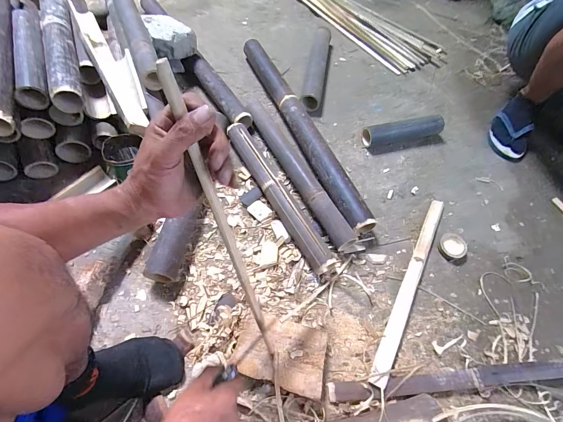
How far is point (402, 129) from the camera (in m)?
0.842
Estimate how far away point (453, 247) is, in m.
0.690
